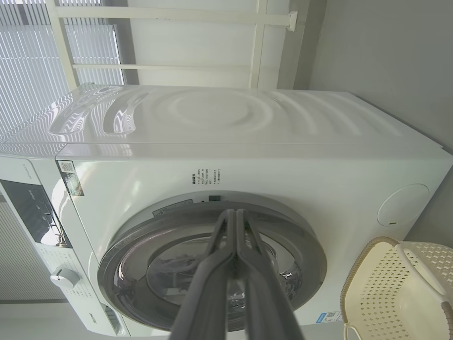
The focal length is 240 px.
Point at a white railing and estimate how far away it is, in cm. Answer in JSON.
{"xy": [256, 18], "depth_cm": 106.0}
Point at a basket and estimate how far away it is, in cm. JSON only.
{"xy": [424, 307], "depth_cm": 53.1}
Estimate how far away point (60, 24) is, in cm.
99.5
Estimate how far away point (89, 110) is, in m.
0.54
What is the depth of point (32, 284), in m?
2.13
